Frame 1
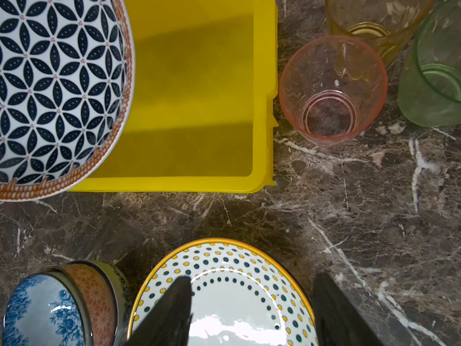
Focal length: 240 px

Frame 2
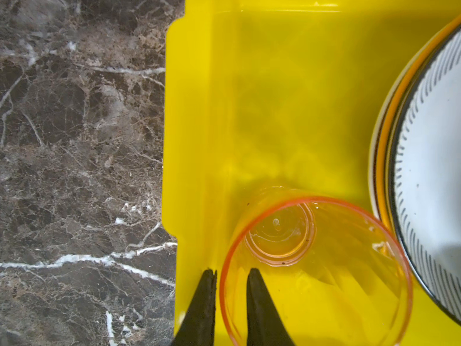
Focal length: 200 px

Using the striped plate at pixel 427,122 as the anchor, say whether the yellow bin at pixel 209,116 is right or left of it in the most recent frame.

Left

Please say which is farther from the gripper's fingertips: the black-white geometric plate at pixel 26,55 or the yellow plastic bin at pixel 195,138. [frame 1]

The yellow plastic bin

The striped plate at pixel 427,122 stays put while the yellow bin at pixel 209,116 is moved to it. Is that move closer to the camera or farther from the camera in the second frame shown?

Farther

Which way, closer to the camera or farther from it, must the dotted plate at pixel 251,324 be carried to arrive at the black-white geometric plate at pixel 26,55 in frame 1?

Closer

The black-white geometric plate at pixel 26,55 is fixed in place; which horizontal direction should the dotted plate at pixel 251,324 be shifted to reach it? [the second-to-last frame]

Left

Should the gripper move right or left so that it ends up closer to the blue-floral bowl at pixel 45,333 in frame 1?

Left

